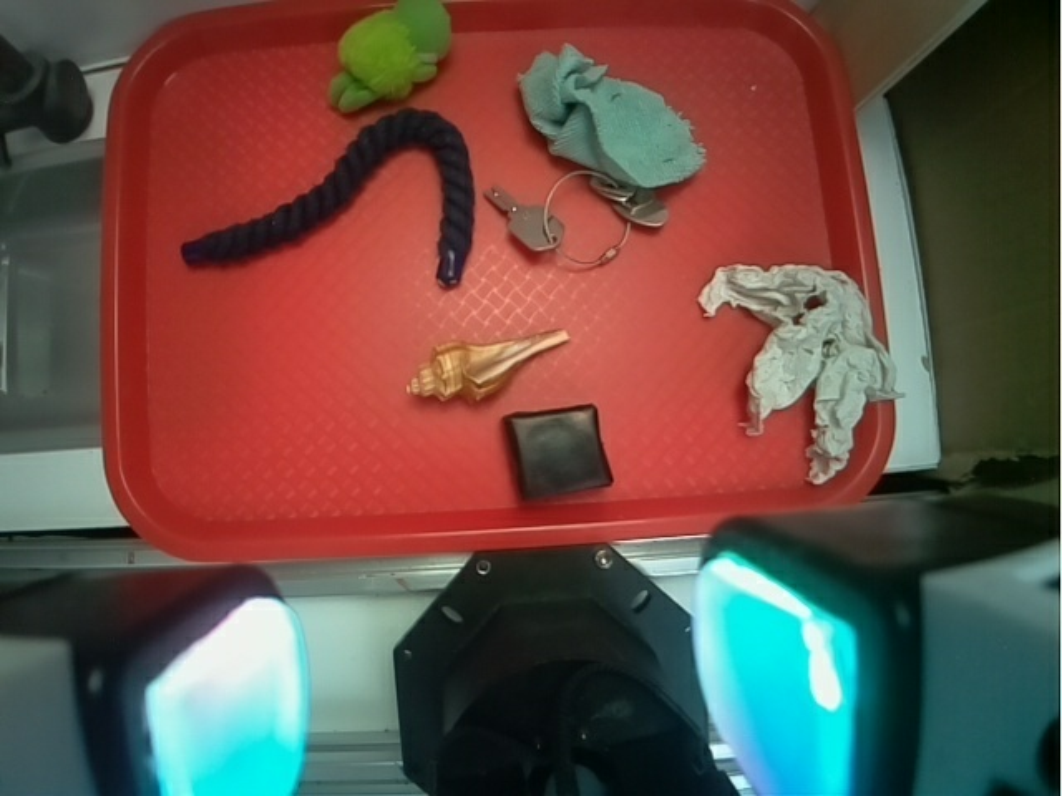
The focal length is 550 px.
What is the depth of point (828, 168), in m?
0.317
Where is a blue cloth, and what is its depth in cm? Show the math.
Location: (608, 120)
Edges: (520, 76), (694, 173)
Span in pixels = sqrt((694 - 520)**2 + (173 - 76)**2) = 199 px
True span ~ 11.3 cm
Depth = focal length * true span / span in pixels = 550 * 11.3 / 199 = 31.2 cm
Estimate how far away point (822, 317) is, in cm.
29.3
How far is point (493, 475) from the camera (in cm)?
30.4
